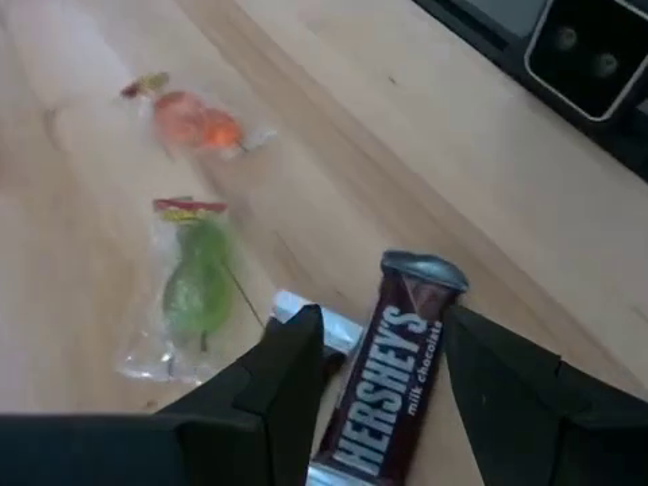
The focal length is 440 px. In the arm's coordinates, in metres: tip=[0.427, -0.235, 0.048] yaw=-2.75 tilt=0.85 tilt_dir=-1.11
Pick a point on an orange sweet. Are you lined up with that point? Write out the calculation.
Orange sweet: pixel (191, 127)
Spot straight below the gripper: (386, 359)
Gap right in the image ≈ -0.082 m
Gap up in the image ≈ 0.103 m
Image right, in the arm's axes = (cos(yaw), sin(yaw)) = (cos(-2.75), sin(-2.75)) = (-0.924, -0.382)
Image up, in the arm's axes = (-sin(yaw), cos(yaw)) = (0.382, -0.924)
Move = gap right × image right + gap up × image up = -0.082 × (-0.924, -0.382) + 0.103 × (0.382, -0.924) = (0.115, -0.064) m
New position = tip + move = (0.427, -0.235) + (0.115, -0.064) = (0.542, -0.299) m
Length of the move = √(0.115² + (-0.064)²) = 0.132 m
Lined up (within 0.02 m)? 0.132 ≥ 0.02, so no
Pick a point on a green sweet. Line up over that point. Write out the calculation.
Green sweet: pixel (197, 286)
Spot straight below the gripper: (386, 359)
Gap right in the image ≈ -0.069 m
Gap up in the image ≈ 0.030 m
Image right, in the arm's axes = (cos(yaw), sin(yaw)) = (cos(-2.75), sin(-2.75)) = (-0.924, -0.382)
Image up, in the arm's axes = (-sin(yaw), cos(yaw)) = (0.382, -0.924)
Move = gap right × image right + gap up × image up = -0.069 × (-0.924, -0.382) + 0.030 × (0.382, -0.924) = (0.075, -0.001) m
New position = tip + move = (0.427, -0.235) + (0.075, -0.001) = (0.502, -0.236) m
Length of the move = √(0.075² + (-0.001)²) = 0.075 m
Already lined up (within 0.02 m)? 0.075 ≥ 0.02, so no
